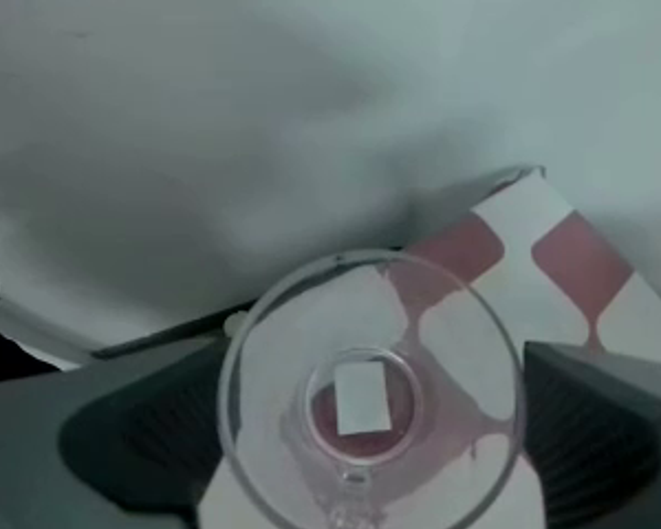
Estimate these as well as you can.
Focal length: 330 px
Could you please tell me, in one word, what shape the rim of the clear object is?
Round
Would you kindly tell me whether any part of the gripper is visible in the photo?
Yes, dark gripper fingers are visible on both sides of the photo.
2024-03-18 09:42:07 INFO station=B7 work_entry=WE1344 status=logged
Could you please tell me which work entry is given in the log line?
The work entry in the log line is WE1344.
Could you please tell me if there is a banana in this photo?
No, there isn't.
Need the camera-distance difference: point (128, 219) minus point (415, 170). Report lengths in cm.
around -10.3 cm
